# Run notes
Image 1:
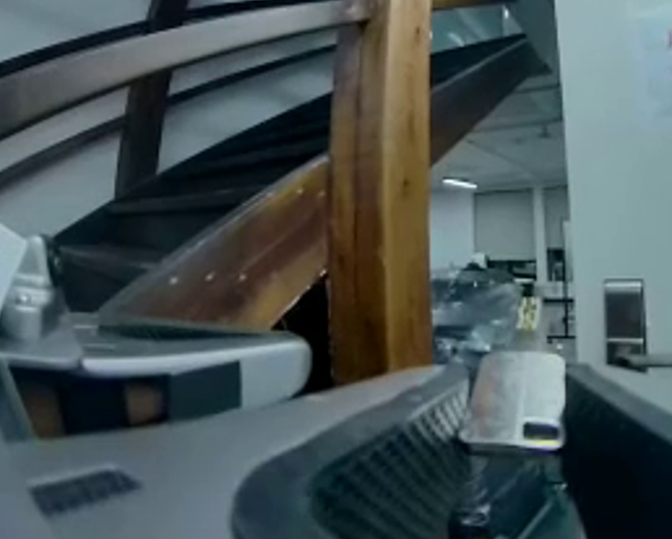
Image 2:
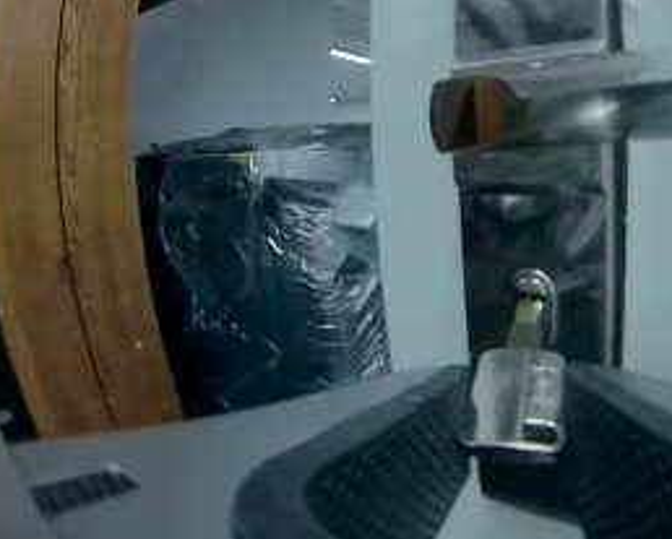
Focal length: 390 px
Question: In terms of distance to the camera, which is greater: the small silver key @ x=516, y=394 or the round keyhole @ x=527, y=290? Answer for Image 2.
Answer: the round keyhole

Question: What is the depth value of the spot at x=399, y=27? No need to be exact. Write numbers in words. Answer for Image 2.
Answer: sixteen centimetres

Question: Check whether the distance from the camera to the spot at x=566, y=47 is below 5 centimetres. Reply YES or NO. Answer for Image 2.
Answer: NO

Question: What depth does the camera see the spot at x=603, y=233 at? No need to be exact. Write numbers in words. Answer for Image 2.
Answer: eleven centimetres

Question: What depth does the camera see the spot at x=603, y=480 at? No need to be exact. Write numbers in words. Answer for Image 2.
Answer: eight centimetres

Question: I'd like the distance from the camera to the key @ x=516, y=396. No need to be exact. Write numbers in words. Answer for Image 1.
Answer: ten centimetres

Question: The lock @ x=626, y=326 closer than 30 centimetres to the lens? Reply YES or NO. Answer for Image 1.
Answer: NO

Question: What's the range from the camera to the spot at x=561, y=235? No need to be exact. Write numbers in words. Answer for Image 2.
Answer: thirteen centimetres

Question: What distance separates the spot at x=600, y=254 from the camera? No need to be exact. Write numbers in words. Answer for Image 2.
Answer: twelve centimetres

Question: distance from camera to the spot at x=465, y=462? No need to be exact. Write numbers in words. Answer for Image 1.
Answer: eleven centimetres

